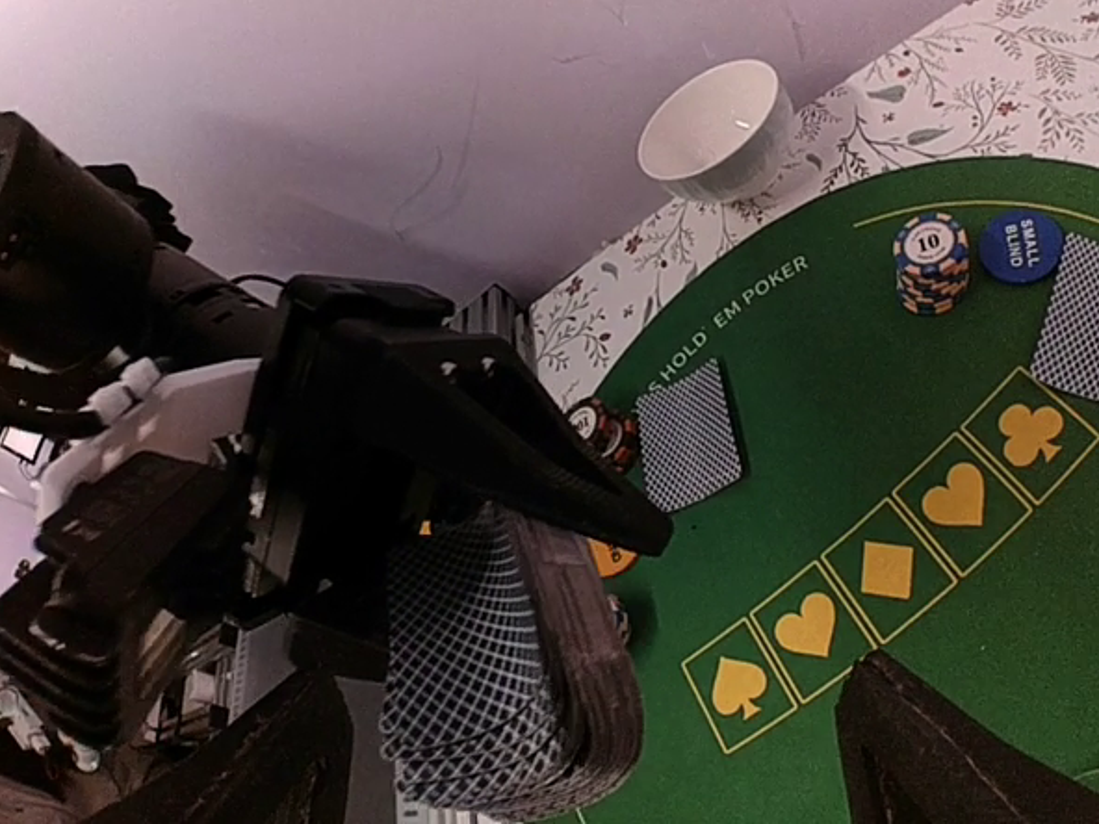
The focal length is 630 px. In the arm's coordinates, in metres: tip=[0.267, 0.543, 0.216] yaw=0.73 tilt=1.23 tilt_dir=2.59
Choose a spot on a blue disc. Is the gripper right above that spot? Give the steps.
Blue disc: pixel (1021, 244)
Going straight down, the gripper lands at: (594, 698)
Gap right in the picture ≈ 0.137 m
Gap up in the picture ≈ 0.202 m
Picture right, in the arm's axes = (cos(yaw), sin(yaw)) = (cos(0.73), sin(0.73)) = (0.745, 0.667)
Picture up, in the arm's axes = (-sin(yaw), cos(yaw)) = (-0.667, 0.745)
Move = gap right * picture right + gap up * picture up = 0.137 * (0.745, 0.667) + 0.202 * (-0.667, 0.745) = (-0.033, 0.242) m
New position = tip + move = (0.267, 0.543) + (-0.033, 0.242) = (0.234, 0.785) m
Length of the move = sqrt((-0.033)^2 + 0.242^2) = 0.244 m
Lined up (within 0.02 m)? 0.244 >= 0.02, so no
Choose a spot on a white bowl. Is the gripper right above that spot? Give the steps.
White bowl: pixel (741, 145)
Going straight down, the gripper lands at: (594, 698)
Gap right in the picture ≈ 0.020 m
Gap up in the picture ≈ 0.324 m
Picture right, in the arm's axes = (cos(yaw), sin(yaw)) = (cos(0.73), sin(0.73)) = (0.745, 0.667)
Picture up, in the arm's axes = (-sin(yaw), cos(yaw)) = (-0.667, 0.745)
Move = gap right * picture right + gap up * picture up = 0.020 * (0.745, 0.667) + 0.324 * (-0.667, 0.745) = (-0.201, 0.255) m
New position = tip + move = (0.267, 0.543) + (-0.201, 0.255) = (0.066, 0.798) m
Length of the move = sqrt((-0.201)^2 + 0.255^2) = 0.325 m
Lined up (within 0.02 m)? 0.325 >= 0.02, so no
